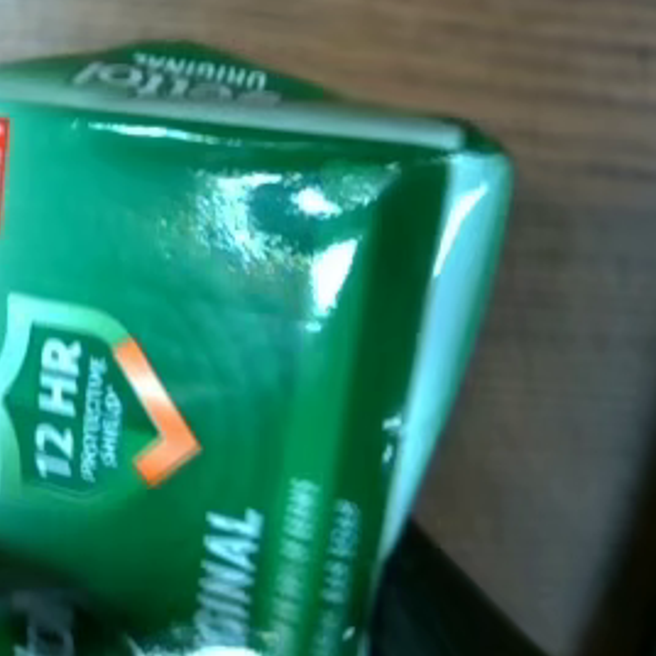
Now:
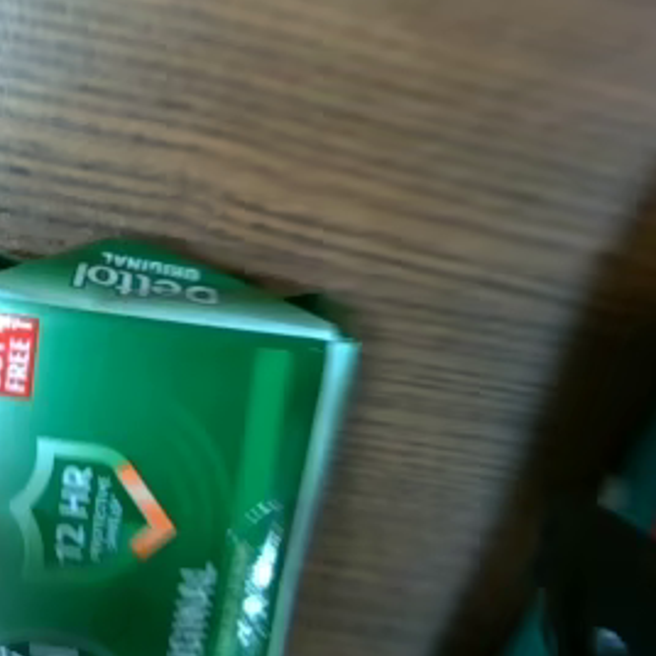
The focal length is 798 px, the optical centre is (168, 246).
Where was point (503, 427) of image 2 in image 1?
[642, 351]
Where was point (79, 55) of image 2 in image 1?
out of view
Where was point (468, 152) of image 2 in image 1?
[564, 2]
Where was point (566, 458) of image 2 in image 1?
out of view
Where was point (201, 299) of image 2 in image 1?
moved
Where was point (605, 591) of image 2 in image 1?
on the gripper
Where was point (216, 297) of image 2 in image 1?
moved
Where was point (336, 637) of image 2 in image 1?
hidden
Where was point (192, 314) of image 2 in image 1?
moved
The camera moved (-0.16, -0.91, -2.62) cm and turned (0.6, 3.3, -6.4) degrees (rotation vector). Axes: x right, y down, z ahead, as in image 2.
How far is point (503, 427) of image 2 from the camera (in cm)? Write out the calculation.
Same point in image 1: (642, 351)
Lens distortion: small
Without the rotation = (642, 351) rotated by (-0.6, -3.3, 6.4) degrees = (568, 404)
Parallax in x = 568 - 503 = 65 px
Pixels from centre = 568 - 168 = 400 px
Depth = (focal length × move right - pixels from centre × move ahead) / parallax = (798 × (-0.16) - 400 × (-2.62)) / 65 = (-127.68 - (-1048)) / 65 = 920.32 / 65 = 14.2 cm
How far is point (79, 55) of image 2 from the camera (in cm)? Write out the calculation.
Same point in image 1: out of view, so can't triangulate
Estimated depth ≈ 12.8 cm
